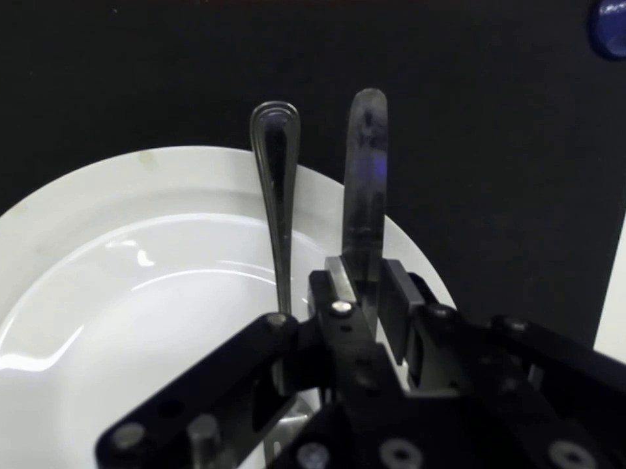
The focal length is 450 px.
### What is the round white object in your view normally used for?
It is normally used for serving and eating food.

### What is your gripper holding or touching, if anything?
My gripper's jaws seem to be closed around, or right at, the flat, round-ended piece of cutlery on the right.

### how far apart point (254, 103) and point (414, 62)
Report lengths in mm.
72 millimetres.

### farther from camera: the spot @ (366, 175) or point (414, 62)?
Point (414, 62).

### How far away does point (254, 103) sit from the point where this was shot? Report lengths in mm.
193 millimetres.

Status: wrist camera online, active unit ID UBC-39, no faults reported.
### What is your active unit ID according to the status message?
UBC-39

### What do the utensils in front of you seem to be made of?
Shiny metal, probably stainless steel

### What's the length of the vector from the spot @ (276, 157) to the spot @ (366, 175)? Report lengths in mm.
37 millimetres.

